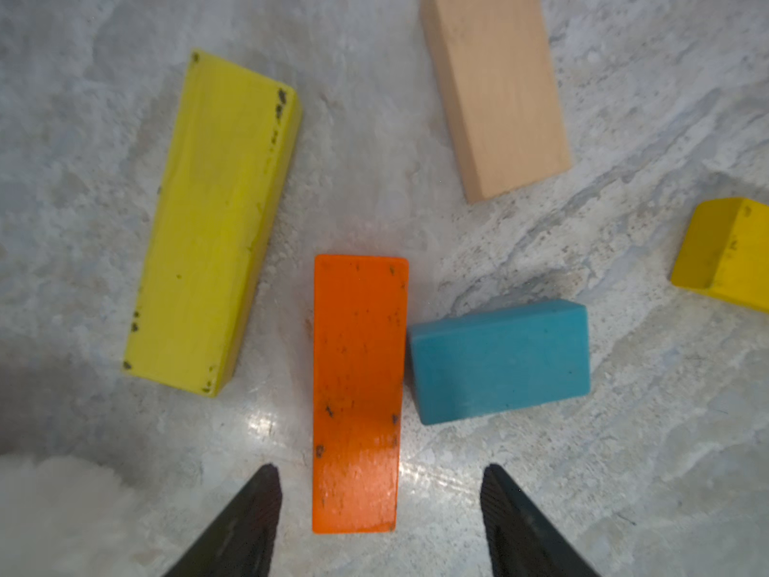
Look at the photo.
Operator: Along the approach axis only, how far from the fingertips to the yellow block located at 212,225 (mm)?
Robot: Something like 28 mm.
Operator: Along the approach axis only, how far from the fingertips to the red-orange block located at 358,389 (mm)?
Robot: Something like 17 mm.
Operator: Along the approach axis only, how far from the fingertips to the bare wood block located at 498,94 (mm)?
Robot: Something like 44 mm.
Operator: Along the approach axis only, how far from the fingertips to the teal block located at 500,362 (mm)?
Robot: Something like 21 mm.
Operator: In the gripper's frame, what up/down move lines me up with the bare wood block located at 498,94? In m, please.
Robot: It's 0.094 m up in the gripper's frame.
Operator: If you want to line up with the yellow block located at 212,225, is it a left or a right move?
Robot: I'm going with left.
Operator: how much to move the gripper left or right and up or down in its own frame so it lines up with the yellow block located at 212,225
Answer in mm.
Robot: You'd move 49 mm left and 62 mm up.
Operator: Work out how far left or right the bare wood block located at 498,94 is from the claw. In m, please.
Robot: I'd say 0.033 m right.
